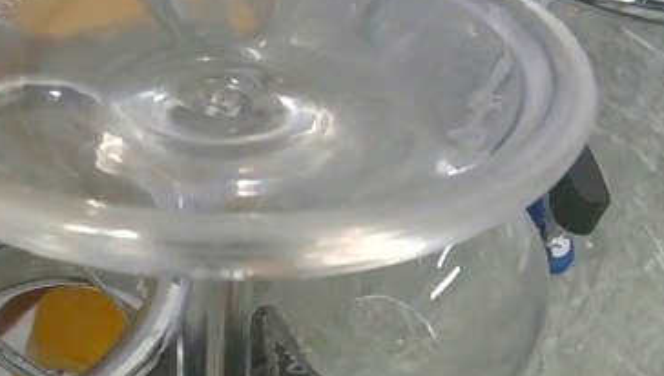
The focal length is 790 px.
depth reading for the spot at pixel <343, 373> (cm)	42.7
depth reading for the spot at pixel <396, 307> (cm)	45.2
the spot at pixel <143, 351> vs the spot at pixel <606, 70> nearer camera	spot at pixel <143, 351>
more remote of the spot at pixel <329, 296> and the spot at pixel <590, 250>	spot at pixel <590, 250>
